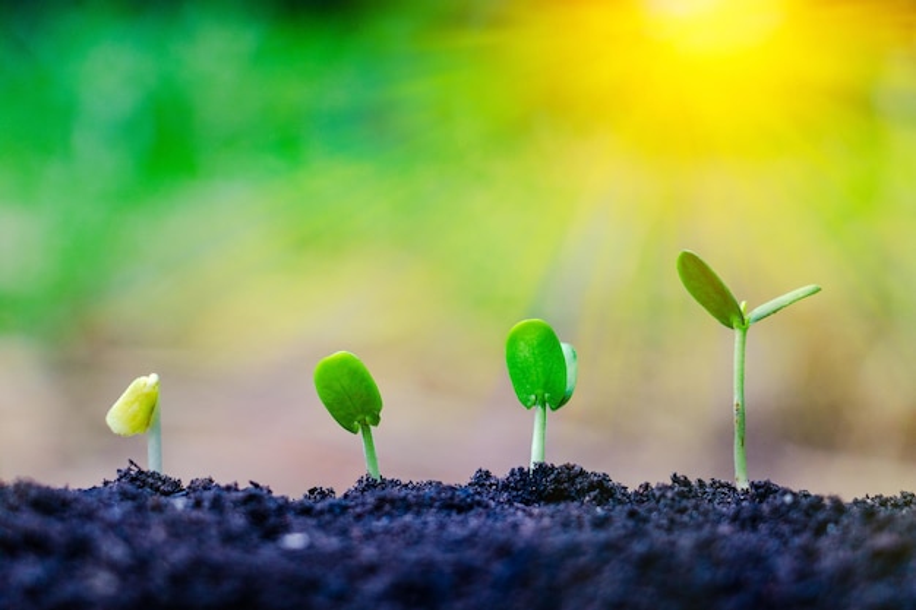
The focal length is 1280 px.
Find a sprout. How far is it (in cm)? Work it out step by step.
Pixel: (733, 321)
Edge pixels: (698, 256), (745, 487)
Span in pixels = sqrt((745 - 698)**2 + (487 - 256)**2) = 236 px
Real span ~ 5.0 cm
Depth = focal length * real span / span in pixels = 1280 * 5.0 / 236 = 27.1 cm
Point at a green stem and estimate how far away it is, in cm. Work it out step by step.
Pixel: (739, 408)
Edge pixels: (739, 326), (741, 487)
Span in pixels = sqrt((741 - 739)**2 + (487 - 326)**2) = 161 px
Real span ~ 3.5 cm
Depth = focal length * real span / span in pixels = 1280 * 3.5 / 161 = 27.8 cm
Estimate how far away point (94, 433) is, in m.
0.369
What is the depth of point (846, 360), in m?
0.369
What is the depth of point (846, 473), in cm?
36.2
